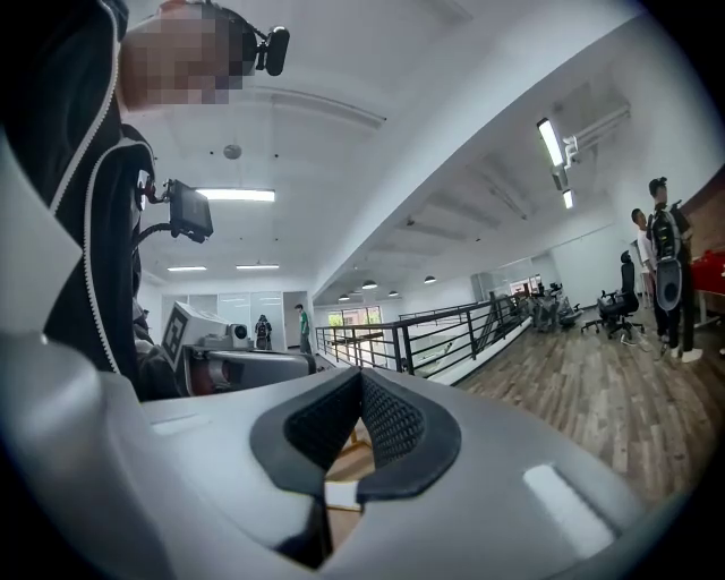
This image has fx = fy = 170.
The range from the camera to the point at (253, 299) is 5134mm.
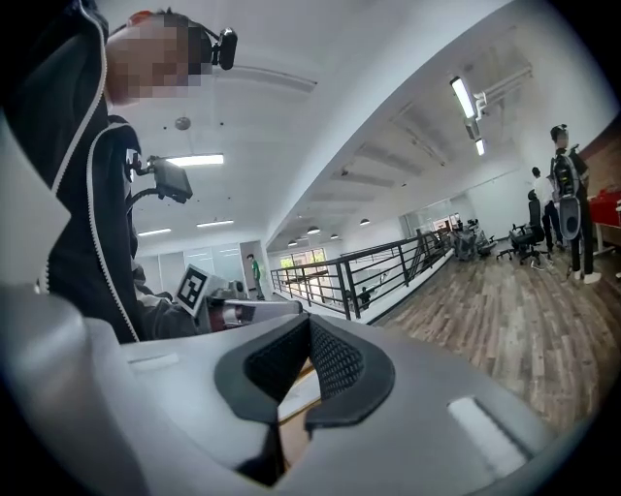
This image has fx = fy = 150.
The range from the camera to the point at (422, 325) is 1334mm.
